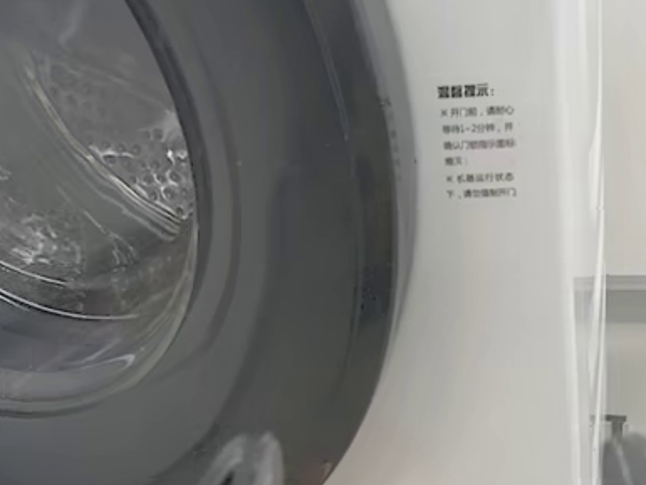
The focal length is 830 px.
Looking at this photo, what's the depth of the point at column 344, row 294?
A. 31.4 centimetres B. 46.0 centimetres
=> A
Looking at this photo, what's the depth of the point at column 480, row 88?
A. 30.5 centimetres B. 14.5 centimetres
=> A
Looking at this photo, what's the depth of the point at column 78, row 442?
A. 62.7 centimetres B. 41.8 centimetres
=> B
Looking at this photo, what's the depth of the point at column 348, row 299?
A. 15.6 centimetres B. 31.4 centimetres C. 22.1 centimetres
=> B
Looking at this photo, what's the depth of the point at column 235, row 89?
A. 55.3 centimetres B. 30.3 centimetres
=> B
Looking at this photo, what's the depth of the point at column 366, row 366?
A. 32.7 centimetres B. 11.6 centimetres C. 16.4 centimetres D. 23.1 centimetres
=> A
